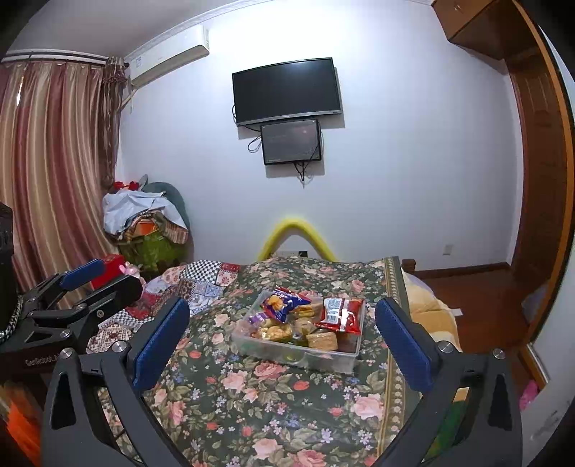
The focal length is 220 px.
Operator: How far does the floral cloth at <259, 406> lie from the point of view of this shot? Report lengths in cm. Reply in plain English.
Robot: The floral cloth at <259, 406> appears at a camera distance of 30 cm.
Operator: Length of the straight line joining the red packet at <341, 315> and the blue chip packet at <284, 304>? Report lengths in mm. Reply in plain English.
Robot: Measured point to point, the red packet at <341, 315> and the blue chip packet at <284, 304> are 119 mm apart.
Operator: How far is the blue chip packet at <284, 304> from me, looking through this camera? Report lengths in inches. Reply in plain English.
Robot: Relative to the camera, the blue chip packet at <284, 304> sits at a depth of 17 in.
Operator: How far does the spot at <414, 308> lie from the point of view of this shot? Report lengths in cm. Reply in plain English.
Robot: The distance from the camera to the spot at <414, 308> is 48 cm.
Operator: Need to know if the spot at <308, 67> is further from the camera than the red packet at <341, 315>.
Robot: Yes.
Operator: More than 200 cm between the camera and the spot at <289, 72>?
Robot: No.
